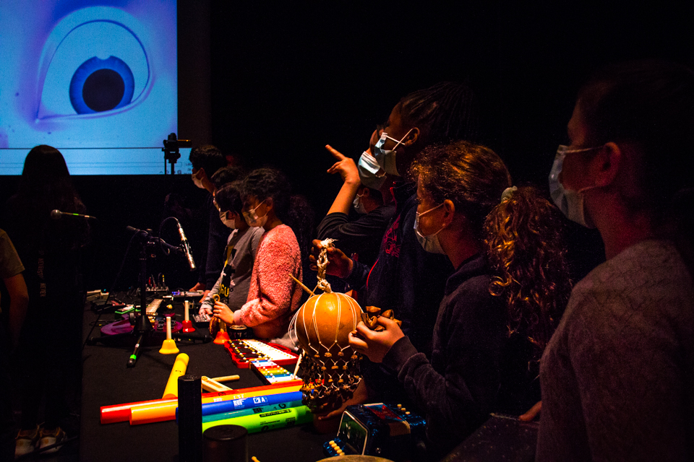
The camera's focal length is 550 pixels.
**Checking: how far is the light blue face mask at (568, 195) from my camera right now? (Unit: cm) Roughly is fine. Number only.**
83

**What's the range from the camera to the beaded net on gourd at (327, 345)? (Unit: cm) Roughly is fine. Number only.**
124

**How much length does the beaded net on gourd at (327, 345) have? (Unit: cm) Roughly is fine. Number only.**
39

